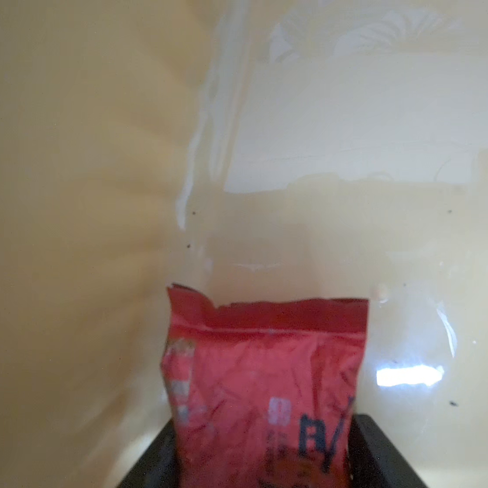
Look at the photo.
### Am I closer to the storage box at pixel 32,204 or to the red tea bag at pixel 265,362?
The red tea bag

